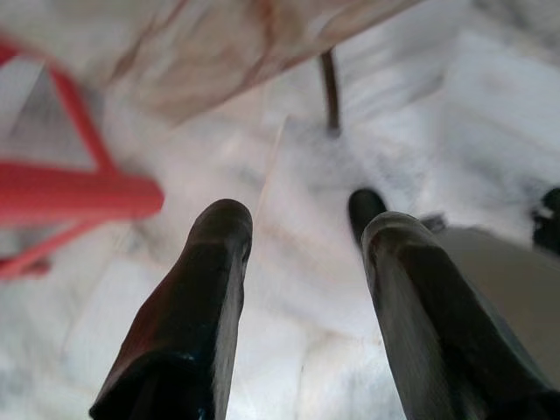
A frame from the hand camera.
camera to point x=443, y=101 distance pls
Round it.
Around 61 centimetres.
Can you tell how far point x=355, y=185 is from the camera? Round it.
Around 64 centimetres.
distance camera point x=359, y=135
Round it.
Around 64 centimetres.
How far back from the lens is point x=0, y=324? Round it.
Around 77 centimetres.
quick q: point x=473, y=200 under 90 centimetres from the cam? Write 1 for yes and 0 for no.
1
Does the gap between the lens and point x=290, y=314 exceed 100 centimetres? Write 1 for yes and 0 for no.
0
